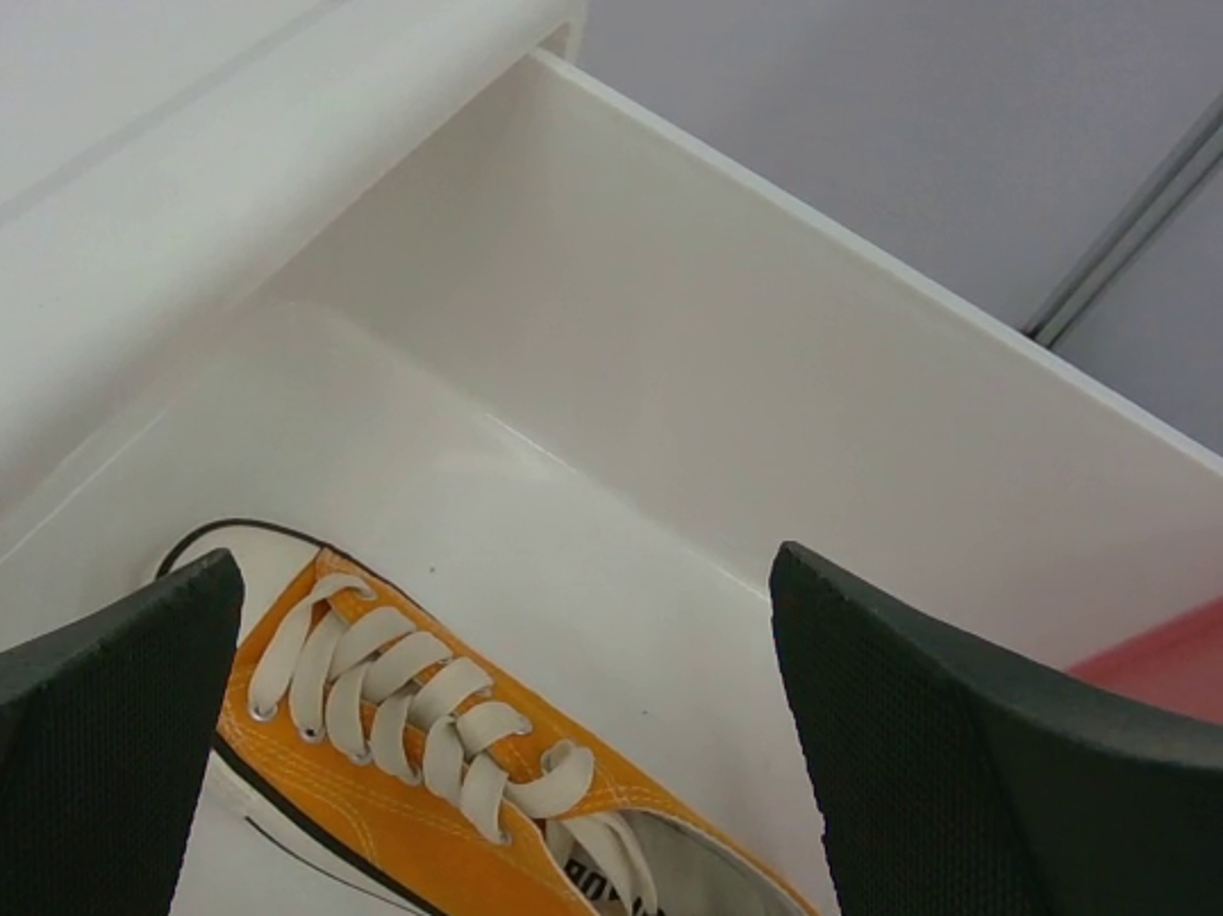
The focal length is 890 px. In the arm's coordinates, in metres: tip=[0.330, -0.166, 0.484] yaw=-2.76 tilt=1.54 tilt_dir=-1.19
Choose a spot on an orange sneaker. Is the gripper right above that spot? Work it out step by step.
Orange sneaker: pixel (383, 751)
Spot straight below the gripper: (441, 805)
Error right in the picture ≈ -0.017 m
Error up in the picture ≈ 0.016 m
Picture right, in the arm's axes = (cos(yaw), sin(yaw)) = (cos(-2.76), sin(-2.76)) = (-0.928, -0.372)
Picture up, in the arm's axes = (-sin(yaw), cos(yaw)) = (0.372, -0.928)
Move = error right × picture right + error up × picture up = -0.017 × (-0.928, -0.372) + 0.016 × (0.372, -0.928) = (0.022, -0.009) m
Target = tip + move = (0.330, -0.166) + (0.022, -0.009) = (0.352, -0.175) m
Length of the move = √(0.022² + (-0.009)²) = 0.024 m
Lined up (within 0.02 m)? 0.024 ≥ 0.02, so no
